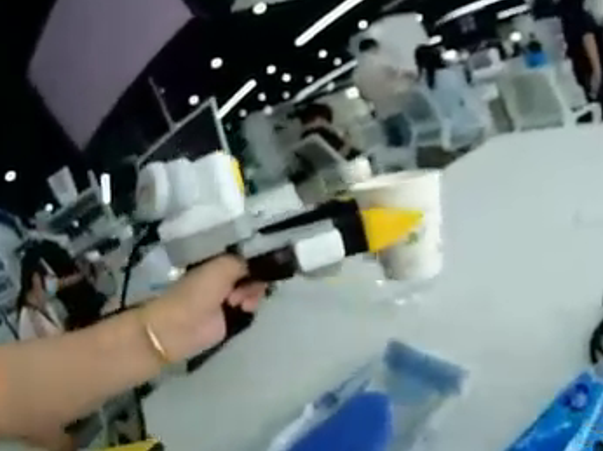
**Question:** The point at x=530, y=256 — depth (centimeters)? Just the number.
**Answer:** 36.5

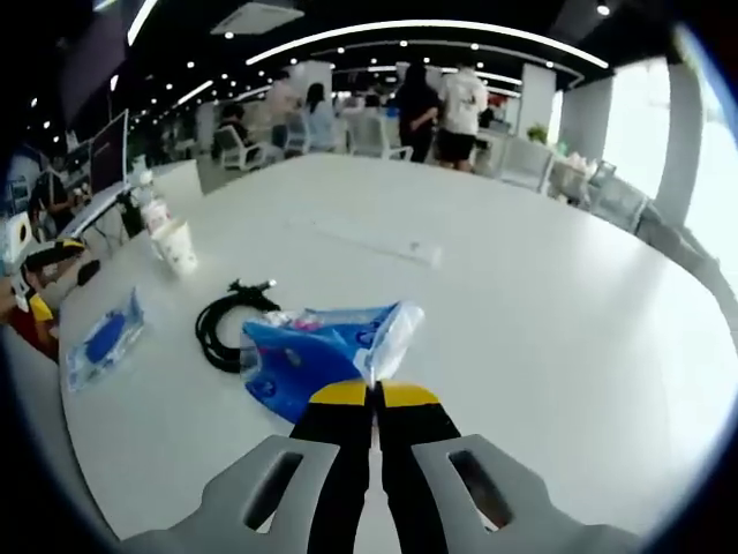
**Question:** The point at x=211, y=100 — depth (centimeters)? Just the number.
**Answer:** 302.9

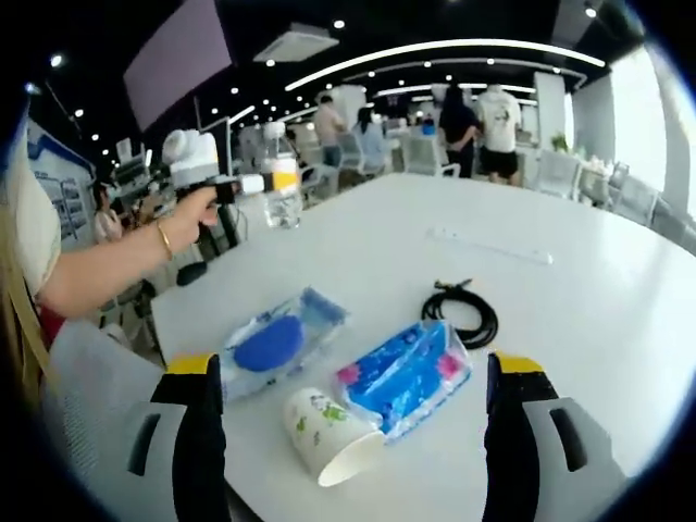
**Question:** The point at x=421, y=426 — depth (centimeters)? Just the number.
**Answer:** 17.2

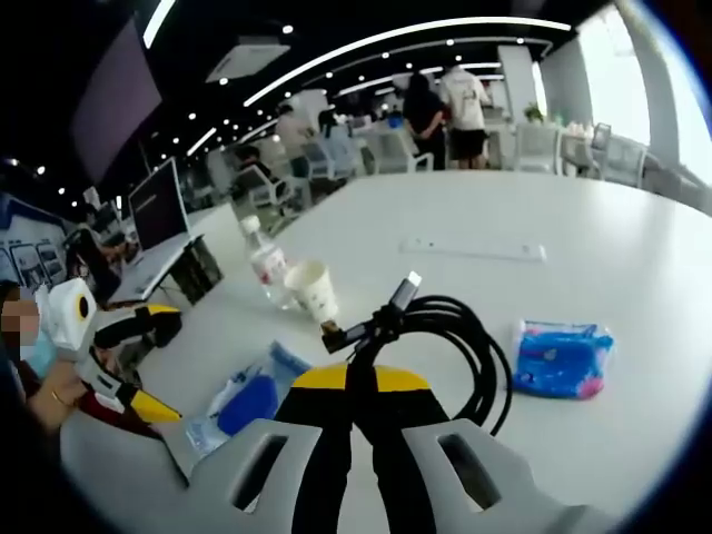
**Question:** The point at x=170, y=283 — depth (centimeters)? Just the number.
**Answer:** 136.2

